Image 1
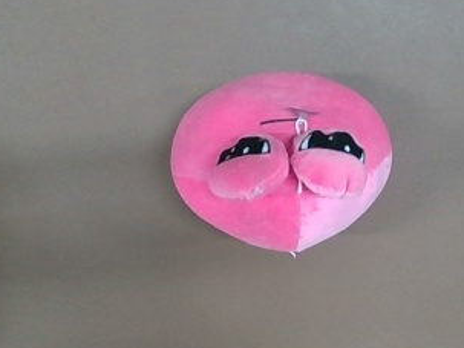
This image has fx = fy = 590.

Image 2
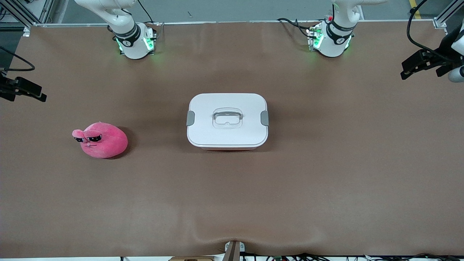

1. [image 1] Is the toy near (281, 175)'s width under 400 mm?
Yep
